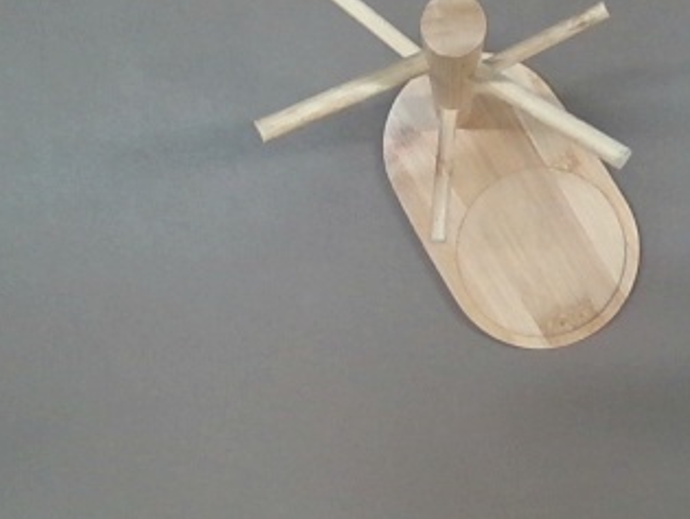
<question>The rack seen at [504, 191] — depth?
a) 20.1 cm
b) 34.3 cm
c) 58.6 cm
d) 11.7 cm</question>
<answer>c)</answer>
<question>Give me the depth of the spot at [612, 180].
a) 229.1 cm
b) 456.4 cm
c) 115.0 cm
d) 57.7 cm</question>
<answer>d)</answer>
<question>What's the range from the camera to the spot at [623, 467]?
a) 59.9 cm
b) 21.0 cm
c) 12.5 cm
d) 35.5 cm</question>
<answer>a)</answer>
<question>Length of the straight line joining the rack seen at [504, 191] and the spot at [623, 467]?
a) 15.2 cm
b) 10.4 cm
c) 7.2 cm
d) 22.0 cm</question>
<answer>d)</answer>
